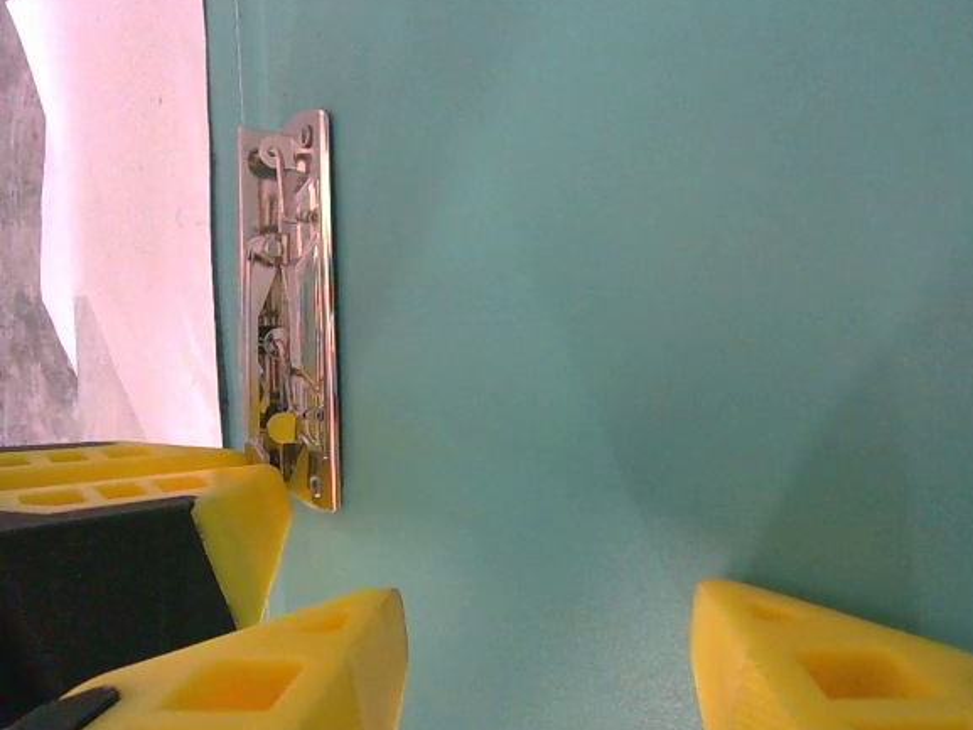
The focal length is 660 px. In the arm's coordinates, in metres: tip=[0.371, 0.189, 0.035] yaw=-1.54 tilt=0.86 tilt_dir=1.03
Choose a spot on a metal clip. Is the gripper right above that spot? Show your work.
Metal clip: pixel (287, 231)
Going straight down, the gripper lands at: (629, 581)
Error right in the image ≈ -0.101 m
Error up in the image ≈ 0.070 m
Image right, in the arm's axes = (cos(yaw), sin(yaw)) = (cos(-1.54), sin(-1.54)) = (0.031, -1.000)
Image up, in the arm's axes = (-sin(yaw), cos(yaw)) = (1.000, 0.031)
Move = error right · image right + error up · image up = -0.101 · (0.031, -1.000) + 0.070 · (1.000, 0.031) = (0.067, 0.103) m
Target = tip + move = (0.371, 0.189) + (0.067, 0.103) = (0.438, 0.292) m
Distance to move = √(0.067² + 0.103²) = 0.123 m
Lined up (within 0.02 m)? 0.123 ≥ 0.02, so no
